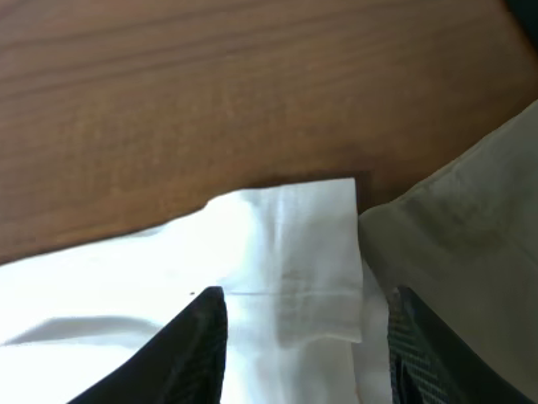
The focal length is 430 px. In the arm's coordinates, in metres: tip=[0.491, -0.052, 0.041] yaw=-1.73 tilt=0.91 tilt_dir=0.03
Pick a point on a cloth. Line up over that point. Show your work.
Cloth: pixel (12, 333)
Spot straight below the gripper: (337, 336)
Offset right in the image ~ -0.123 m
Offset up in the image ~ 0.002 m
Image right, in the arm's axes = (cos(yaw), sin(yaw)) = (cos(-1.73), sin(-1.73)) = (-0.159, -0.987)
Image up, in the arm's axes = (-sin(yaw), cos(yaw)) = (0.987, -0.159)
Move = offset right * image right + offset up * image up = -0.123 * (-0.159, -0.987) + 0.002 * (0.987, -0.159) = (0.022, 0.121) m
Target = tip + move = (0.491, -0.052) + (0.022, 0.121) = (0.513, 0.069) m
Length of the move = sqrt(0.022**2 + 0.121**2) = 0.123 m
Already lined up (within 0.02 m)? 0.123 >= 0.02, so no
